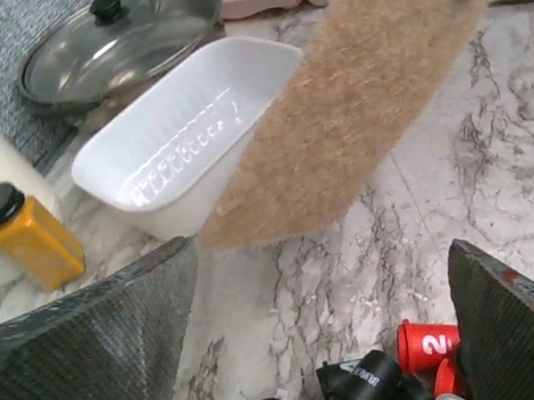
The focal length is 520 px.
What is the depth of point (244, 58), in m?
0.575
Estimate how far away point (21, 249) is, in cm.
44.6
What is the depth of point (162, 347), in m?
0.120
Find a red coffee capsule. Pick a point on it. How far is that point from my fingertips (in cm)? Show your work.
Where the fingertips would meet: at (303, 249), depth ≈ 15.0 cm
Red coffee capsule: at (424, 345), depth ≈ 33.2 cm
Ahead = object depth - fingertip depth = 33.2 - 15.0 = 18.2 cm
Right of the fingertips ≈ 7.0 cm
Down from the fingertips ≈ 8.3 cm
Distance = sqrt(ahead^2 + right^2 + down^2) = sqrt(18.2^2 + 7.0^2 + 8.3^2) = 21.2 cm
